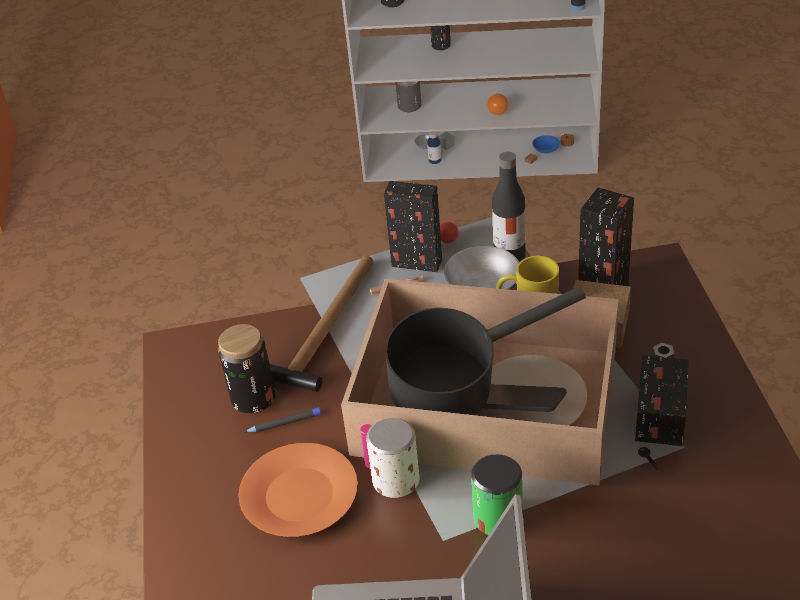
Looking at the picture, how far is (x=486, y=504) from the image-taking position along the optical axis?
1.715 m

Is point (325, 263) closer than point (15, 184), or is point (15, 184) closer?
point (325, 263)

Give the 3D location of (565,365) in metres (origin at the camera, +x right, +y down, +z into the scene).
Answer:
(0.280, 0.111, 1.993)

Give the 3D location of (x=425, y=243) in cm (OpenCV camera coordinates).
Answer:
(4.7, -10.5, 218.8)

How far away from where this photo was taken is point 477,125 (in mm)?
3884

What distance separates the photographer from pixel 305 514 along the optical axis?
5.971 ft

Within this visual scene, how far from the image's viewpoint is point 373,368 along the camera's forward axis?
6.505ft

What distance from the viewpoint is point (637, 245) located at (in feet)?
12.071

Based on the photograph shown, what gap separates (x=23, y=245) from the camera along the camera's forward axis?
3924 mm

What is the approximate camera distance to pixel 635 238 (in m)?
3.705

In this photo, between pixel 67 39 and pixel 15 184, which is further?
pixel 67 39

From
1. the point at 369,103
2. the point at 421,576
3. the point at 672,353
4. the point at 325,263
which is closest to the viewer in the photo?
the point at 421,576

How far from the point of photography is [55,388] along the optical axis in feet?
11.171

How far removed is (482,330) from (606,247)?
308 mm

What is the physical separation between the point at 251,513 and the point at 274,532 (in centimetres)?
5.6

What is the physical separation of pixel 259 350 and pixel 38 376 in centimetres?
174.2

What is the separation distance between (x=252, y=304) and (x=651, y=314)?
69.31 inches
